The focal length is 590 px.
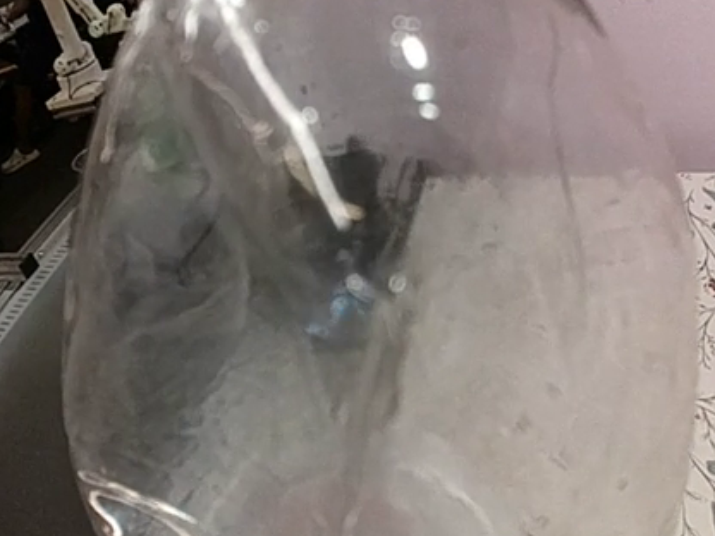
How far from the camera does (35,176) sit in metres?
2.865

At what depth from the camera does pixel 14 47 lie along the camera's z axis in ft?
9.842

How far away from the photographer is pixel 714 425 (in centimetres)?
37.8

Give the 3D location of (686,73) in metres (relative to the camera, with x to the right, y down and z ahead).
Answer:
(0.384, -0.225, 0.584)

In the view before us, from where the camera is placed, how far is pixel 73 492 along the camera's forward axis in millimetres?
449

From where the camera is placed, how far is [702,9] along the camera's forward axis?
530 mm

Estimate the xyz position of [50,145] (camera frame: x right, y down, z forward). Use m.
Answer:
(-1.847, -0.727, 3.148)

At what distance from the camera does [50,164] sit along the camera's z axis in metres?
2.935

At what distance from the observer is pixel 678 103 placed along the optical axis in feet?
2.000

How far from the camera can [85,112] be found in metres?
1.188

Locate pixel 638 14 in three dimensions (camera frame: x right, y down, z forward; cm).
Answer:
(31.2, -27.9, 55.7)

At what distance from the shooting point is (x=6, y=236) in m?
2.408
